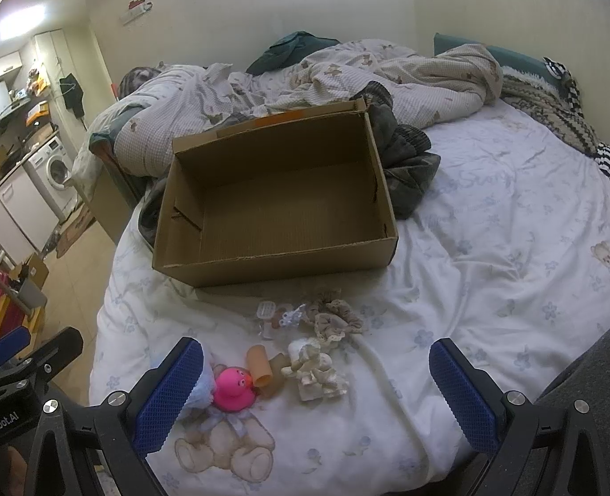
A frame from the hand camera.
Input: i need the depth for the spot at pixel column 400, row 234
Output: About 0.373 m.
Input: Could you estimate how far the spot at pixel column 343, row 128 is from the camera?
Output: About 0.342 m.
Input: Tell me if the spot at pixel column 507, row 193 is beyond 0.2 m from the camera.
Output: Yes.
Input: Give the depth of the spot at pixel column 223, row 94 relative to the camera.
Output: About 0.822 m.
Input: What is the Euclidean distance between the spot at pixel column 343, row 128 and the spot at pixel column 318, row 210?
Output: About 0.121 m.
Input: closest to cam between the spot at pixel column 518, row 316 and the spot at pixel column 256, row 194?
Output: The spot at pixel column 518, row 316.
